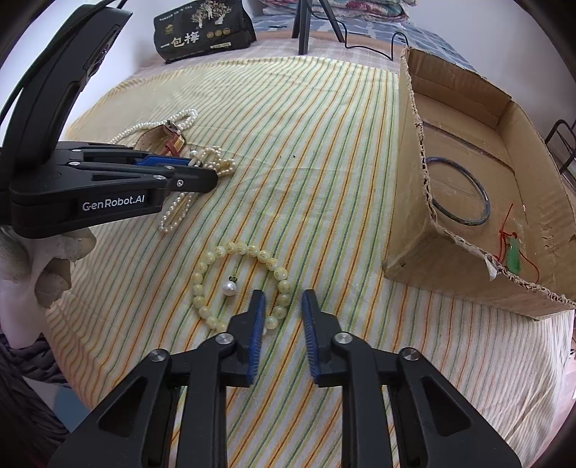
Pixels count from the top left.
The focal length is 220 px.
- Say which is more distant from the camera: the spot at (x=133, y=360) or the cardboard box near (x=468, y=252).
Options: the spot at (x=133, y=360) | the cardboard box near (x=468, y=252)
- the spot at (x=133, y=360)
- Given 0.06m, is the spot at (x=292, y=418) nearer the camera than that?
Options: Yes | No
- No
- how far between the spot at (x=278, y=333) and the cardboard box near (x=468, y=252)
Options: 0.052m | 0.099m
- 0.099m
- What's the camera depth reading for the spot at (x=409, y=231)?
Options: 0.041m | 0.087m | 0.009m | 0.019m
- 0.087m
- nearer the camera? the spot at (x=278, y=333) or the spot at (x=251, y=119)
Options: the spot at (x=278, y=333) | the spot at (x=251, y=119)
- the spot at (x=278, y=333)
